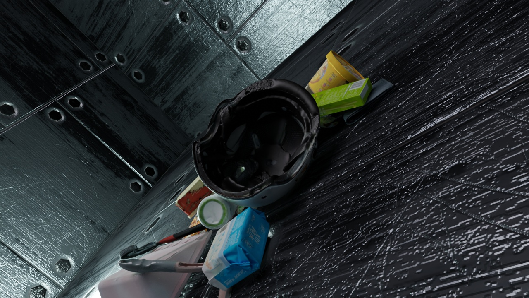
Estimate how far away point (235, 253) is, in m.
0.611
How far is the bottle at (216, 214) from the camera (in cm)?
83.9
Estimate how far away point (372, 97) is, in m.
0.790
